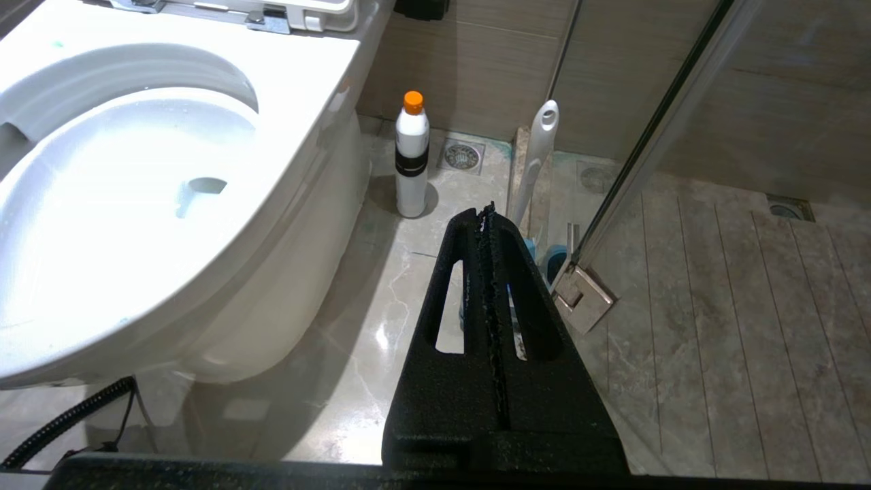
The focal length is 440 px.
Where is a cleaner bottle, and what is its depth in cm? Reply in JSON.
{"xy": [412, 159], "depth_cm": 79.0}
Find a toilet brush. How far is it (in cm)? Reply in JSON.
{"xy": [537, 156], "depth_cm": 48.7}
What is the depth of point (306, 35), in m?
0.555
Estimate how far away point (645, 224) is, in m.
0.919
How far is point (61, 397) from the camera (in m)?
0.703
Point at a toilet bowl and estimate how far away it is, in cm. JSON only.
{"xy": [169, 205], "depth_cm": 61.7}
